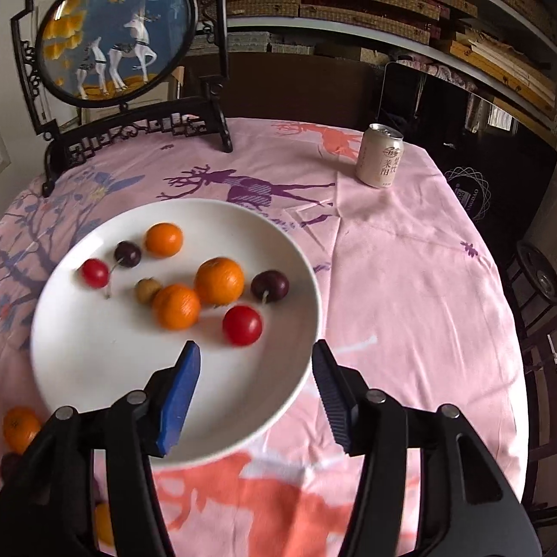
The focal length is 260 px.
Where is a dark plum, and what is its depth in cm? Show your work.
Position in the image: (270, 285)
Opposite edges: (250, 286), (289, 286)
Size in the image = 289 - 250 = 39 px
Real size ≈ 3.1 cm
Distance from the camera = focal length * real size / size in the image = 260 * 3.1 / 39 = 20.7 cm
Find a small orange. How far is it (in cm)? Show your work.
Position in the image: (163, 239)
Opposite edges: (163, 222), (163, 258)
Size in the image = 258 - 222 = 36 px
Real size ≈ 3.4 cm
Distance from the camera = focal length * real size / size in the image = 260 * 3.4 / 36 = 24.6 cm
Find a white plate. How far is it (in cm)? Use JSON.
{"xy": [60, 342], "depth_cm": 18.4}
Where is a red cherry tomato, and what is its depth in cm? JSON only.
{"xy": [94, 273], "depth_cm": 21.5}
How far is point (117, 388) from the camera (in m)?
0.175
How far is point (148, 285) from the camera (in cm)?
20.9
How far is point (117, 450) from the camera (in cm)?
5.0
